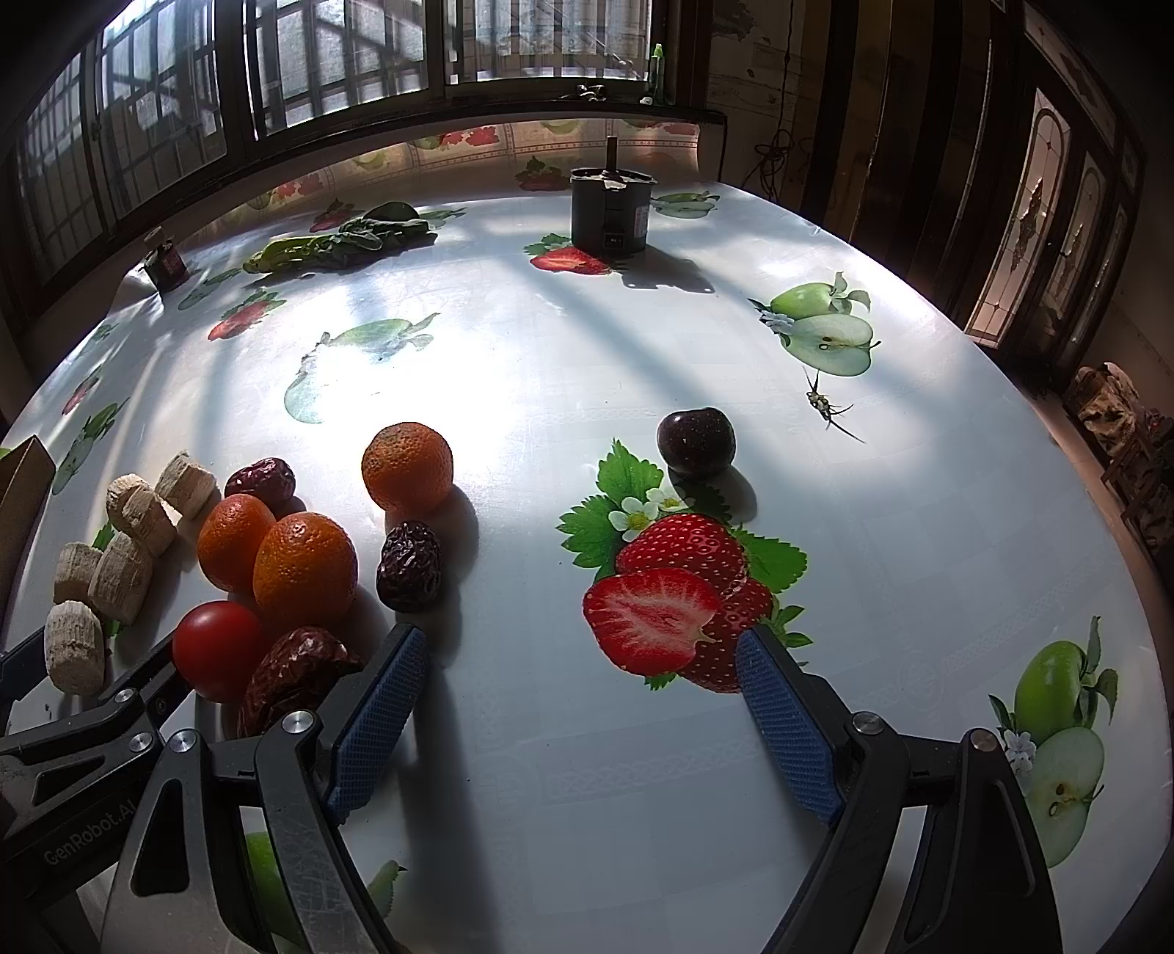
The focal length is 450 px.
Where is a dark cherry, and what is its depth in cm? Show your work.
Position in the image: (696, 442)
Edges: (659, 451), (735, 440)
Apparent size = √((735 − 659)² + (451 − 440)²) = 77 px
Physical size ≈ 2.7 cm
Depth = focal length × physical size ÷ apparent size = 450 × 2.7 ÷ 77 = 15.8 cm
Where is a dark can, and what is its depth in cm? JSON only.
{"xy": [610, 213], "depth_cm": 26.7}
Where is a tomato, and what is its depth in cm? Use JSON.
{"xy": [219, 650], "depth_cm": 9.3}
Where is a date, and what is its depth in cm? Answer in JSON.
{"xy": [300, 679], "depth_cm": 8.9}
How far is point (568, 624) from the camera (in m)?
0.125
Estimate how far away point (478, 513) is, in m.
0.148
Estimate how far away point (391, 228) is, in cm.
30.8
